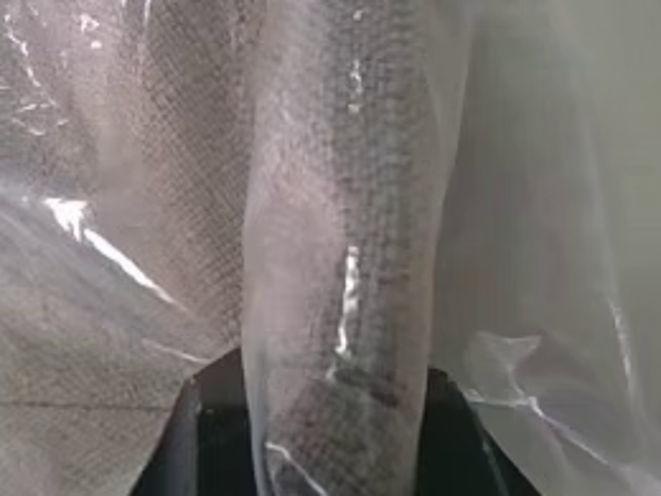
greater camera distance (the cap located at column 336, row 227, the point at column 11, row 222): the point at column 11, row 222
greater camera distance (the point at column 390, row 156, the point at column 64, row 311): the point at column 64, row 311
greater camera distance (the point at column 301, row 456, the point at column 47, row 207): the point at column 47, row 207
